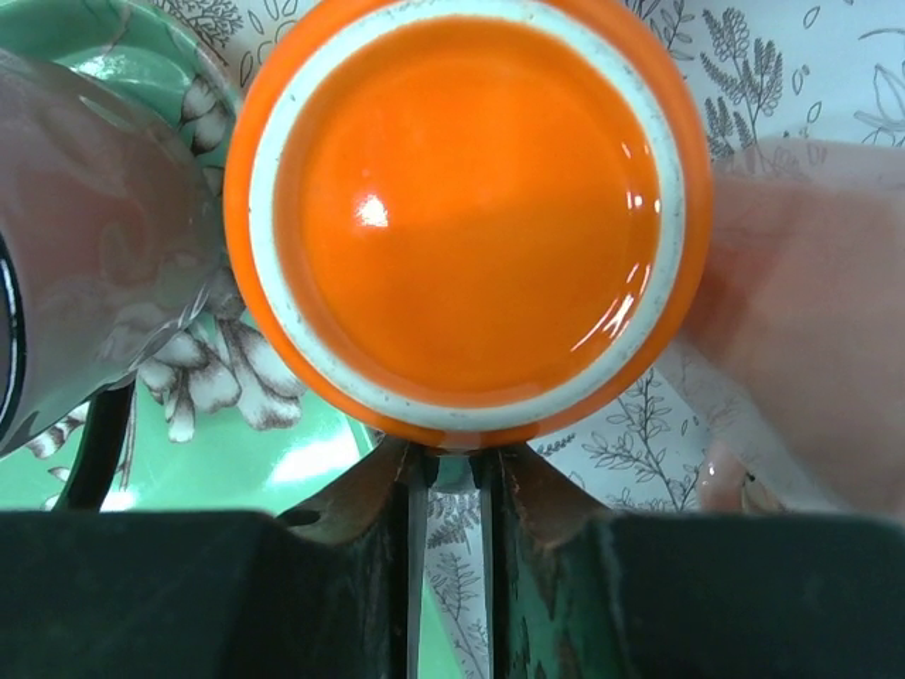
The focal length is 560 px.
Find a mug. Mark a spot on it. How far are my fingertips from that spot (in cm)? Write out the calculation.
Where the fingertips would meet: pixel (451, 417), depth: about 14.9 cm
Mug: pixel (467, 194), depth: about 8.9 cm
Forward = object depth - fingertip depth = 8.9 - 14.9 = -6.0 cm
Right of the fingertips: about 0.3 cm
Down from the fingertips: about -4.4 cm
Straight-line distance = sqrt(forward^2 + right^2 + down^2) = sqrt((-6.0)^2 + 0.3^2 + (-4.4)^2) = 7.4 cm
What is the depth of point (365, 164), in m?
0.09
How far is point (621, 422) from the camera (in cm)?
19.2
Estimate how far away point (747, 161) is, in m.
0.16
